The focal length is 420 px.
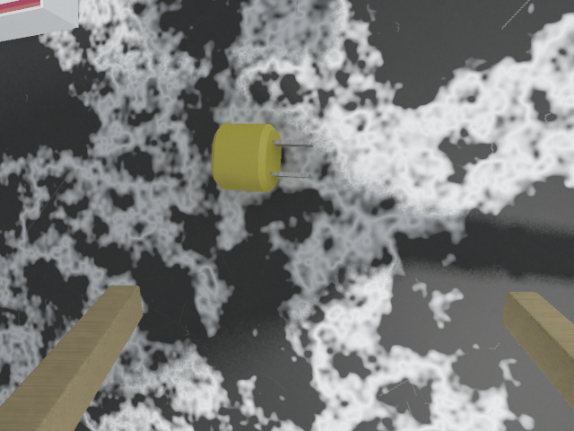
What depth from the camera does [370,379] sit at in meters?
0.173

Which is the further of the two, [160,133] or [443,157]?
[160,133]

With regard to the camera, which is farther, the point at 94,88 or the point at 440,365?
the point at 94,88

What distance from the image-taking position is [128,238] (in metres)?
0.206

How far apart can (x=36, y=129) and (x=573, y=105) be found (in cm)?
24.8

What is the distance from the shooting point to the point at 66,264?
0.710ft

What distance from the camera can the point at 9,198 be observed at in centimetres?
22.7

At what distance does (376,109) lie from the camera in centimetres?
17.1

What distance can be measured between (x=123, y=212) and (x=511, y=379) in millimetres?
184

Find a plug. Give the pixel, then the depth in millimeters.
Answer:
(250, 157), 162 millimeters

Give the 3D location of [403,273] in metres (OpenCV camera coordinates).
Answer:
(0.047, 0.023, 0.169)

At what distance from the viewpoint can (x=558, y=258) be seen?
0.502ft

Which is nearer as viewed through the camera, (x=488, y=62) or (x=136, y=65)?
(x=488, y=62)

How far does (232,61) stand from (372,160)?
7.8 cm

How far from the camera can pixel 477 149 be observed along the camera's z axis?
0.161 metres

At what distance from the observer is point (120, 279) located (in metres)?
0.207

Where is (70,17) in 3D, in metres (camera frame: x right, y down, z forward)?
(-0.108, -0.098, 0.207)

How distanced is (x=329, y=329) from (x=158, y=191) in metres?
0.103
